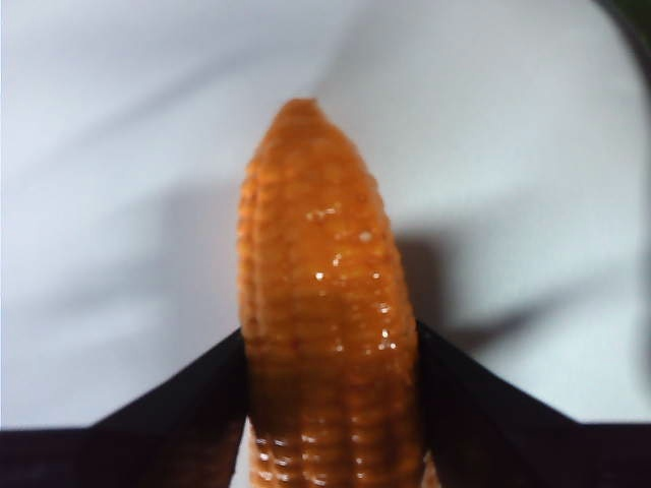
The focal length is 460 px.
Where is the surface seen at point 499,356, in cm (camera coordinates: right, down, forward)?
(5.2, 3.5, 14.6)

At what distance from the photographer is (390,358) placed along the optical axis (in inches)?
3.96

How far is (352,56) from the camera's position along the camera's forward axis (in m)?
0.139

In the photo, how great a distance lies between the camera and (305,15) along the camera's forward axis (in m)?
0.139

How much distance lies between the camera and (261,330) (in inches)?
4.06

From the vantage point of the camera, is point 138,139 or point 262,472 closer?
point 262,472

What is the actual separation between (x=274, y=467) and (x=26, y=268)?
0.357ft

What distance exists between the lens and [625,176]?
137 millimetres

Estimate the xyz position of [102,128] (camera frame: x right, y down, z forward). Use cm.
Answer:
(-7.2, -3.6, 14.6)

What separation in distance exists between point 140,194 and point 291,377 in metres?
0.084

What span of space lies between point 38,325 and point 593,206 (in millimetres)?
181

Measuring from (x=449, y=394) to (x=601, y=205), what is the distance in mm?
82

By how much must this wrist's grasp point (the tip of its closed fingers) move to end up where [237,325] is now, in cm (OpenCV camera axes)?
(-3.1, 0.0, 1.8)

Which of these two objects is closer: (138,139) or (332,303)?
(332,303)

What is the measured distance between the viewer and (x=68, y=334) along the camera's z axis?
154mm

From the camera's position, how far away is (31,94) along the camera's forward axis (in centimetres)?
14.5

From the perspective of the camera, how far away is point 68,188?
0.487 feet

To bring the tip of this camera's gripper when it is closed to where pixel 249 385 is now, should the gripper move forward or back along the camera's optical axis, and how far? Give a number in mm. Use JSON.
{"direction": "back", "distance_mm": 24}

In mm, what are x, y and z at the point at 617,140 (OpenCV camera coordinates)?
(83, -30, 136)

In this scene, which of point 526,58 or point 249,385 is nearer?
point 249,385

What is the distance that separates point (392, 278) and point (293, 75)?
7.4 cm

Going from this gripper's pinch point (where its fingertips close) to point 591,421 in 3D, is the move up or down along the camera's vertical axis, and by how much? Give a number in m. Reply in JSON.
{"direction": "down", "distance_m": 0.029}

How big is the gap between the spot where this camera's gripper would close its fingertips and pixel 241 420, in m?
0.034

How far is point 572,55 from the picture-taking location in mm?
134

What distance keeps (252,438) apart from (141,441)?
0.042 meters
